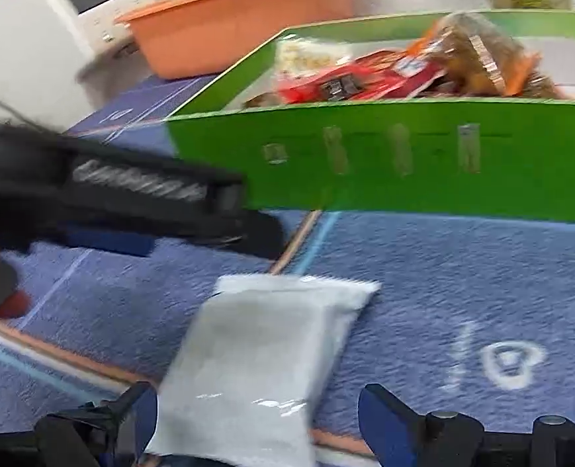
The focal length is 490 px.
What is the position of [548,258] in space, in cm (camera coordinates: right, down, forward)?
(13.0, 1.1, 22.2)

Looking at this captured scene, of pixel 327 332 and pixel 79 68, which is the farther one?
pixel 79 68

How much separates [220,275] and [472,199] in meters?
0.147

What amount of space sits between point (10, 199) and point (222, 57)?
0.563 m

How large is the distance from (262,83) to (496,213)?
242 mm

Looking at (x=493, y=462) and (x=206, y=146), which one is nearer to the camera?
(x=493, y=462)

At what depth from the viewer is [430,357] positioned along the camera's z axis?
0.195 metres

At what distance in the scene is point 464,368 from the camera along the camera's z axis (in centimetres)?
18.6

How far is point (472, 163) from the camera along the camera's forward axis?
0.240 m

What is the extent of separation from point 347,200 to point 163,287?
0.119 metres

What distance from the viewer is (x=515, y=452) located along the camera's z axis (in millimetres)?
78

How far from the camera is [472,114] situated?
22.3 centimetres

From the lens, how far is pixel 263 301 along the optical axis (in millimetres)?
214

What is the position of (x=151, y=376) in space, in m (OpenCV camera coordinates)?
(-0.065, 0.068, 0.224)

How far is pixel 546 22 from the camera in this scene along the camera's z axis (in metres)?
0.348

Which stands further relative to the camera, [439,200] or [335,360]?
[439,200]

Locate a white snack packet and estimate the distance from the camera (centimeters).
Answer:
[258,368], 19.0 centimeters

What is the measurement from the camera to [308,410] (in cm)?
17.8
